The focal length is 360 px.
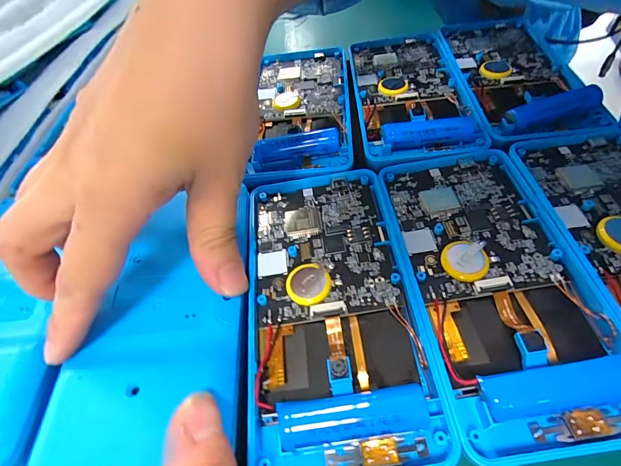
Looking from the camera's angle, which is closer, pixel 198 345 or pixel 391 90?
pixel 198 345

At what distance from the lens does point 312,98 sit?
0.25 m

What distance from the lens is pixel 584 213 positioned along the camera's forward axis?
16.4 centimetres

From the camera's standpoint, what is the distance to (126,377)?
13.7 centimetres

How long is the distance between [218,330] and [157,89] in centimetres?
9.2

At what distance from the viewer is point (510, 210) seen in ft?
0.56

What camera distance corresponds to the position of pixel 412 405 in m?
0.12

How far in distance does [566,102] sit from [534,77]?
1.89 inches

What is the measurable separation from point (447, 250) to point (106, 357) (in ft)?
0.49

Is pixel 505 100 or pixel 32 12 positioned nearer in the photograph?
pixel 505 100

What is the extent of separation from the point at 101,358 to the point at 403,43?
11.16 inches

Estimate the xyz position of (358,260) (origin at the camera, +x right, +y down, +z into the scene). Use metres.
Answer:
(0.023, 0.013, 0.167)

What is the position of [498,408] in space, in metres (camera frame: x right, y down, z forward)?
(0.063, 0.058, 0.117)

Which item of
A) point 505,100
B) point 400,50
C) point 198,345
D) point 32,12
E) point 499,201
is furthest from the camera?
point 32,12

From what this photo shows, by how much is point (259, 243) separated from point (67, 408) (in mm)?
97

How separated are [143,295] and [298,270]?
0.07 metres

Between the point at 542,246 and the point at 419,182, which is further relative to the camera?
the point at 419,182

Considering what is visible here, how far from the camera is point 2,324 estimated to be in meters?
0.16

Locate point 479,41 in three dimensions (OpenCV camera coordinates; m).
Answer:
(0.127, -0.145, 0.262)

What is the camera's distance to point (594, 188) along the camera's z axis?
17.0 cm

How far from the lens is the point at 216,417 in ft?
0.39

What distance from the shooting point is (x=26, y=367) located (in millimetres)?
151

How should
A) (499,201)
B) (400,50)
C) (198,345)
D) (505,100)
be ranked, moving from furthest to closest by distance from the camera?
(400,50), (505,100), (499,201), (198,345)
